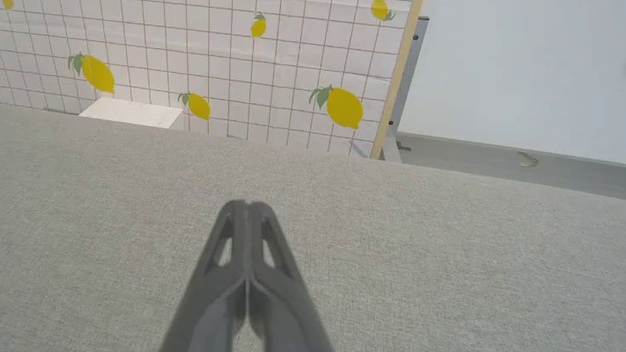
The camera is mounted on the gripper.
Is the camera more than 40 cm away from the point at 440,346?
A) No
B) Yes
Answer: A) No
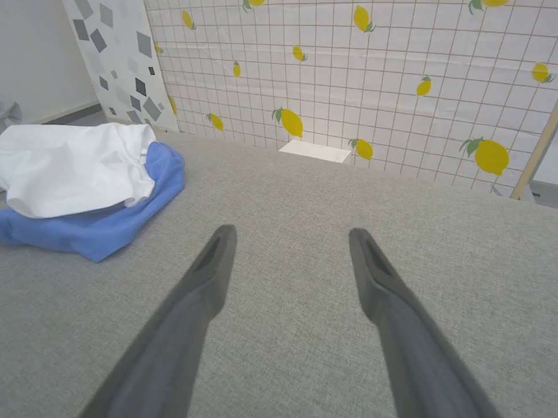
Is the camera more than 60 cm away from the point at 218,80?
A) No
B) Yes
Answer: B) Yes
